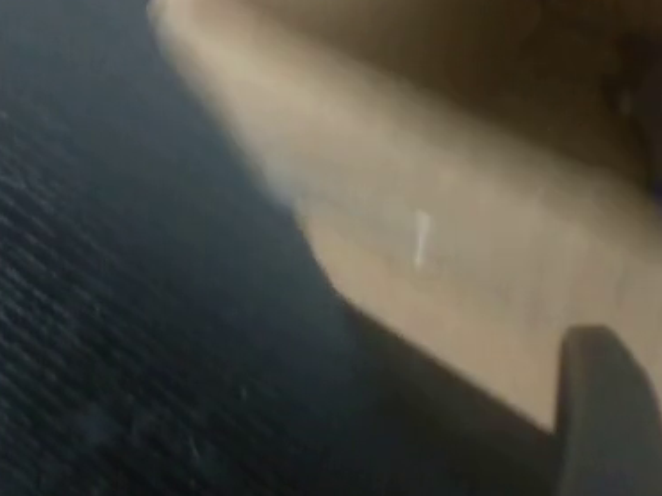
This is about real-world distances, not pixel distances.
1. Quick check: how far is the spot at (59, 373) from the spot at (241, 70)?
141 mm
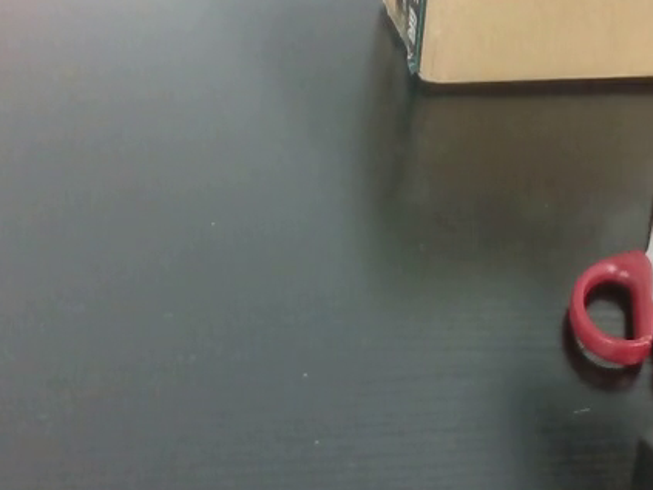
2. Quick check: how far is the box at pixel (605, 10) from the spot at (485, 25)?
60 mm
